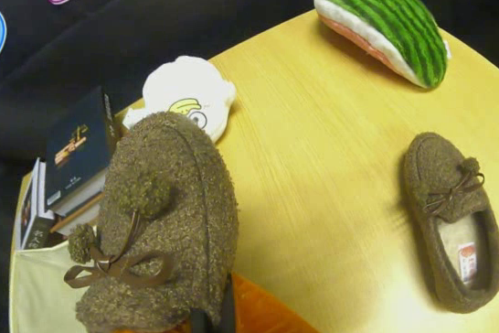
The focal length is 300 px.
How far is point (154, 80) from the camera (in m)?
0.512
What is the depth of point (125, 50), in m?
0.698
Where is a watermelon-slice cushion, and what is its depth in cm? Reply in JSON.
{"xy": [386, 29], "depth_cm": 34.7}
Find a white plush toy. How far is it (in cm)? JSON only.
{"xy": [191, 92], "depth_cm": 47.6}
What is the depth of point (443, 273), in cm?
19.7
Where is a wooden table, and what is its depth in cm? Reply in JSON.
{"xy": [335, 181], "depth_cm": 38.0}
